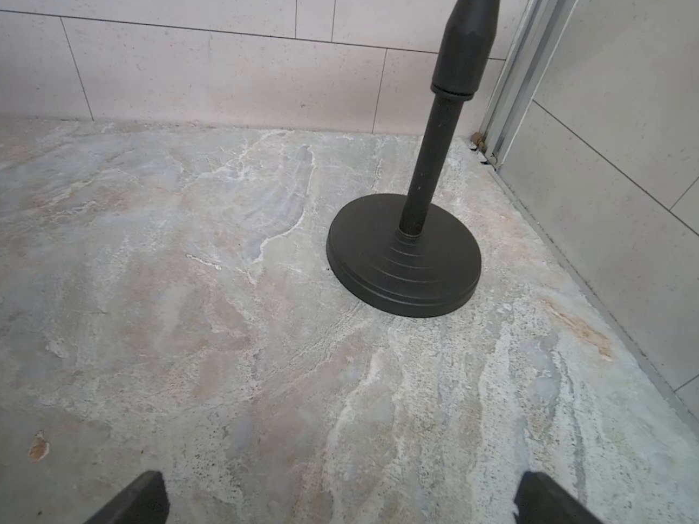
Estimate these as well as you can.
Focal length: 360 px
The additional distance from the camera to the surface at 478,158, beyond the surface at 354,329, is 18 cm.
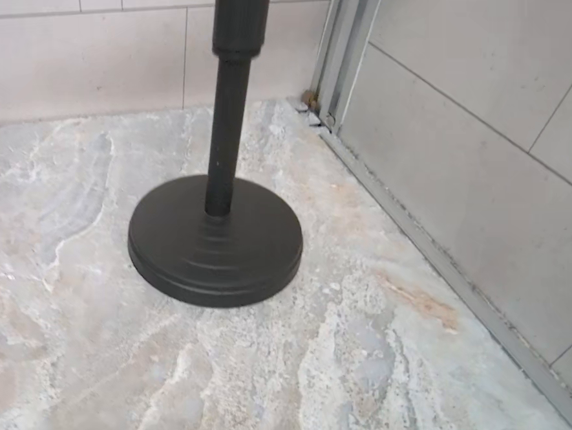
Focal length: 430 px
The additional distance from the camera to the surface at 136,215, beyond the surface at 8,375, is 9 cm.
